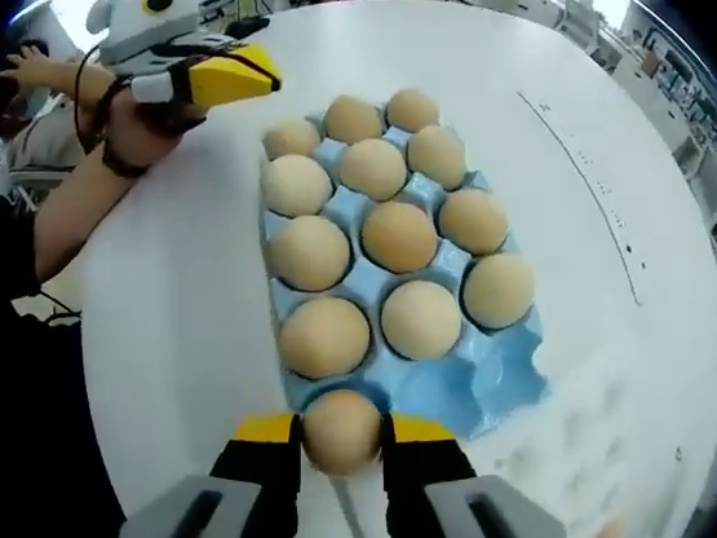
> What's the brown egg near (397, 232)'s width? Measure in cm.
~4.0 centimeters
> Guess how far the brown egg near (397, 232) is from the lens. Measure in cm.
~13.3 centimeters
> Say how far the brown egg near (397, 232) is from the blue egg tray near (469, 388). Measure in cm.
~9.4 centimeters
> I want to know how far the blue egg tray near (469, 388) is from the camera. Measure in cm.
~13.3 centimeters
